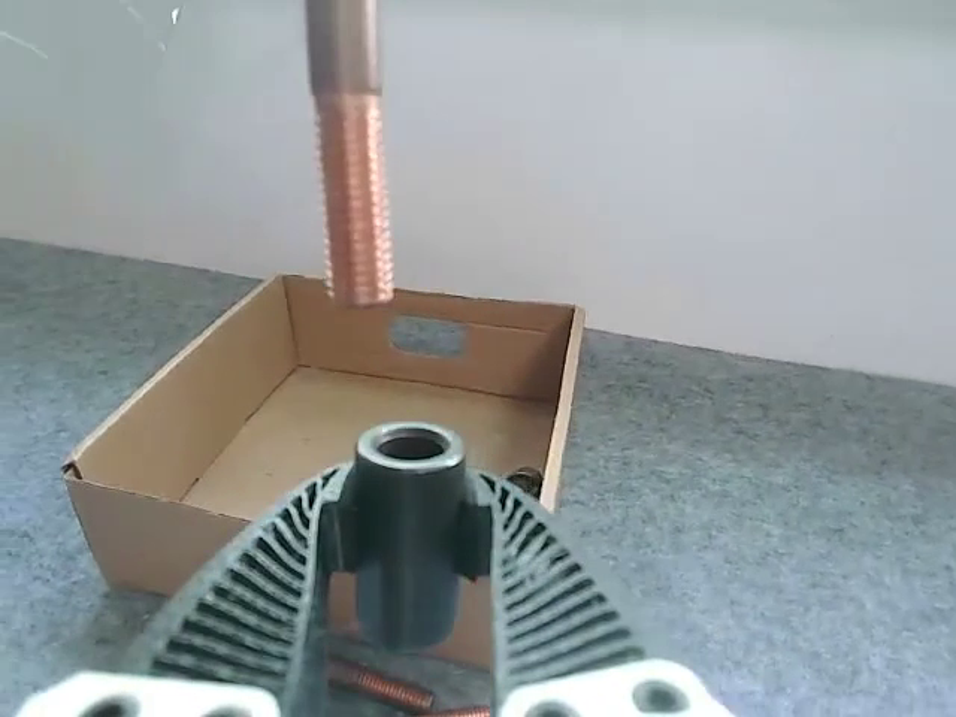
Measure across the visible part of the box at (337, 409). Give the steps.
Actual span ≈ 21.7 cm
Opposite edges: (64, 470), (576, 357)
Span in pixels = √((576 - 64)² + (470 - 357)²) = 524 px
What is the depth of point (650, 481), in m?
0.353
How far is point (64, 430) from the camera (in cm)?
39.1
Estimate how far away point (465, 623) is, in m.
0.245
